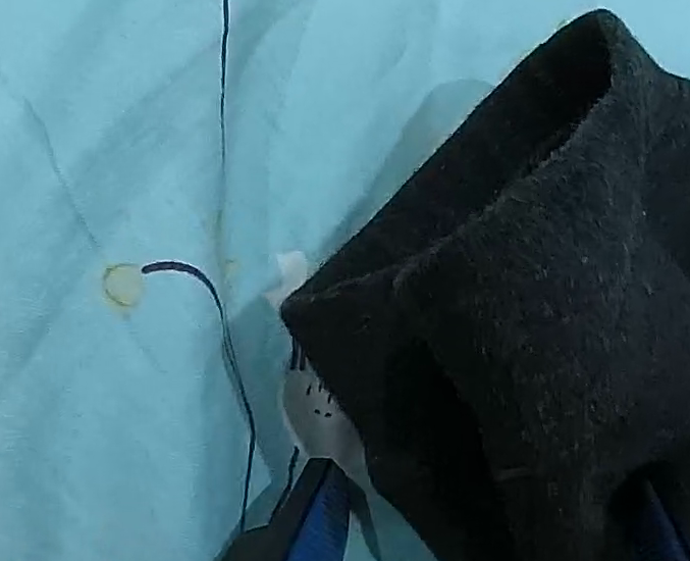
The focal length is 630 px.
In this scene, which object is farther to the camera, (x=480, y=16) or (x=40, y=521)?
(x=480, y=16)

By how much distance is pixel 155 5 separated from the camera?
0.127m

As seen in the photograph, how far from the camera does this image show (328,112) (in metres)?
0.148

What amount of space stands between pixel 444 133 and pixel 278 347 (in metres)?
0.072

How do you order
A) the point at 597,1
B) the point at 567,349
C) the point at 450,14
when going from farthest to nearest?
the point at 597,1 → the point at 450,14 → the point at 567,349

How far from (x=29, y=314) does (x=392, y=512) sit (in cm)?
7.9

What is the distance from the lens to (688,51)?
214mm

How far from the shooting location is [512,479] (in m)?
0.095

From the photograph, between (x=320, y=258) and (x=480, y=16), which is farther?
(x=480, y=16)

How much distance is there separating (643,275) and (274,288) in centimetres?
7.2

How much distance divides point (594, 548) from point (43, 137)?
128mm

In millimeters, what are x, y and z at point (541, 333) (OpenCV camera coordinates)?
(29, 8, 91)

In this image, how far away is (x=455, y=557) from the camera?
0.110 m

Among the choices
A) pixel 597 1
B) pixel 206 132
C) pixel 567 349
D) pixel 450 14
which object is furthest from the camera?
pixel 597 1

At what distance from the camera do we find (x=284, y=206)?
136 millimetres

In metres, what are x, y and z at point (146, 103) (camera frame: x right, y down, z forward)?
(-0.040, -0.034, 0.117)

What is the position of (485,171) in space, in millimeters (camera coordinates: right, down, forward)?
(29, -23, 128)

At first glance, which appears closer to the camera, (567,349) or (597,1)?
(567,349)

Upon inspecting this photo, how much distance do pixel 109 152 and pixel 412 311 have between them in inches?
2.56

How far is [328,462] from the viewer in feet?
0.358

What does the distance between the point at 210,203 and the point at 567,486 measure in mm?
81

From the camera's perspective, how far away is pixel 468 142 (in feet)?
0.428

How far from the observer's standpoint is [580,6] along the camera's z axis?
7.71 inches
